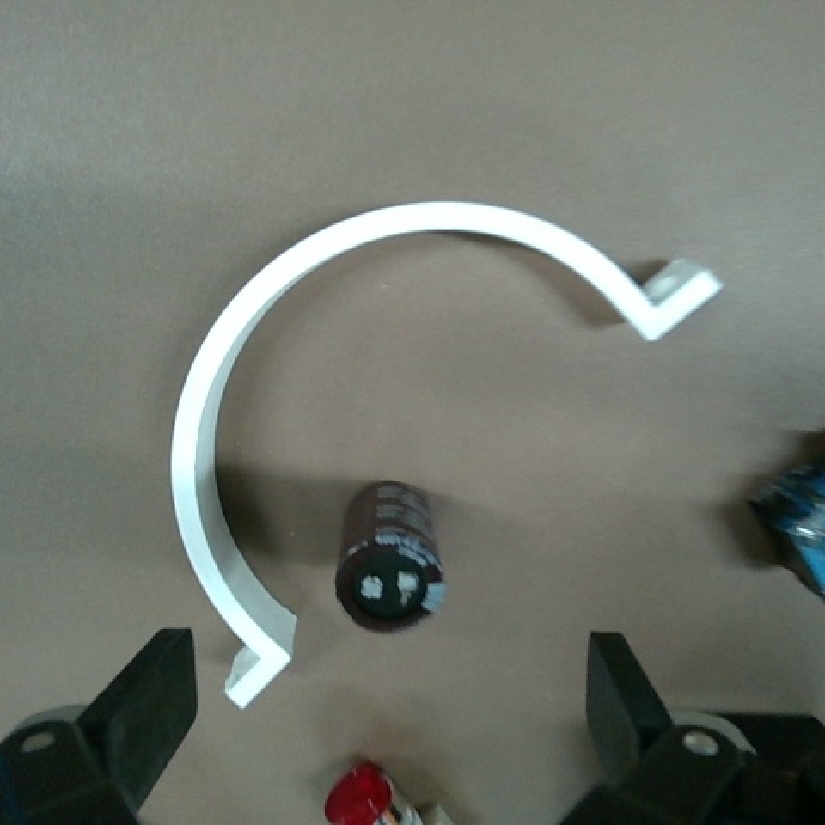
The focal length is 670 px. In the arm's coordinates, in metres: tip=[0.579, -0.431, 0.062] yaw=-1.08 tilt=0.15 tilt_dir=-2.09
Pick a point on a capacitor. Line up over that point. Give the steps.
Capacitor: at (391, 585)
Where the gripper would land: (390, 631)
Offset right in the image ≈ 0.001 m
Offset up in the image ≈ 0.014 m
Image right, in the arm's axes = (cos(yaw), sin(yaw)) = (cos(-1.08), sin(-1.08)) = (0.471, -0.882)
Image up, in the arm's axes = (-sin(yaw), cos(yaw)) = (0.882, 0.471)
Move = offset right · image right + offset up · image up = 0.001 · (0.471, -0.882) + 0.014 · (0.882, 0.471) = (0.013, 0.006) m
New position = tip + move = (0.579, -0.431) + (0.013, 0.006) = (0.592, -0.425) m
Distance to move = √(0.013² + 0.006²) = 0.014 m
Lined up already (within 0.02 m)? 0.014 < 0.02, so yes
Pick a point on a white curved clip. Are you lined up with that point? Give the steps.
White curved clip: at (681, 287)
Where the gripper would land: (390, 631)
Offset right in the image ≈ 0.086 m
Offset up in the image ≈ 0.090 m
Image right, in the arm's axes = (cos(yaw), sin(yaw)) = (cos(-1.08), sin(-1.08)) = (0.471, -0.882)
Image up, in the arm's axes = (-sin(yaw), cos(yaw)) = (0.882, 0.471)
Move = offset right · image right + offset up · image up = 0.086 · (0.471, -0.882) + 0.090 · (0.882, 0.471) = (0.120, -0.033) m
New position = tip + move = (0.579, -0.431) + (0.120, -0.033) = (0.699, -0.464) m
Distance to move = √(0.120² + (-0.033)²) = 0.124 m
Lined up (within 0.02 m)? 0.124 ≥ 0.02, so no
